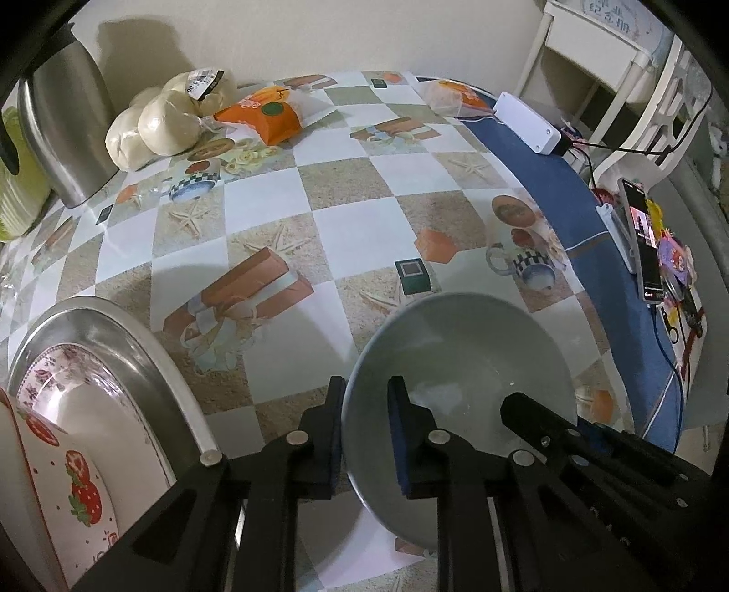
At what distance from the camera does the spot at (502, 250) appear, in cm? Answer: Close to 20.2 cm.
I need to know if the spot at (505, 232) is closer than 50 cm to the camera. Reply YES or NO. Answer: YES
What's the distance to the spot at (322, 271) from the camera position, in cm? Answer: About 17.8 cm.
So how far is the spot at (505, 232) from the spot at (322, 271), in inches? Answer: Best guess: 6.2 in.
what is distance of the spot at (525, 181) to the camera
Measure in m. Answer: 0.249 m from the camera.
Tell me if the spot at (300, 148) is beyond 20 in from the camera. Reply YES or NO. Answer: NO
